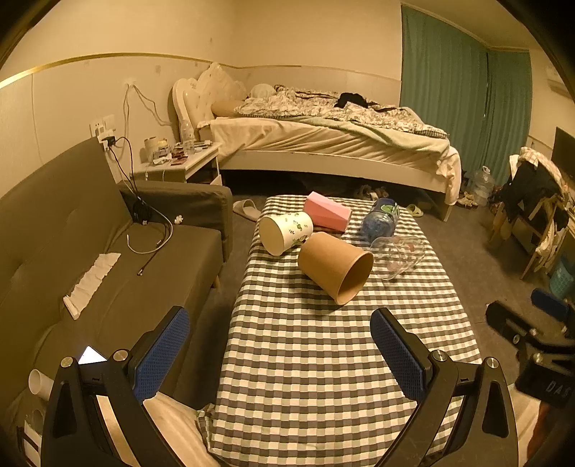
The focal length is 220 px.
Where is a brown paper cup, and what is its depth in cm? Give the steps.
Position in the image: (336, 265)
Opposite edges: (317, 283), (352, 245)
Size in the image = √((352 − 317)² + (283 − 245)²) = 52 px
Real size ≈ 7.3 cm
Distance = focal length × real size ÷ size in the image = 220 × 7.3 ÷ 52 = 30.9 cm
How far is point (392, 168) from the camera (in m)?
1.321
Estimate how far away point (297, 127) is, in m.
1.298
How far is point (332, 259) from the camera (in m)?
0.292
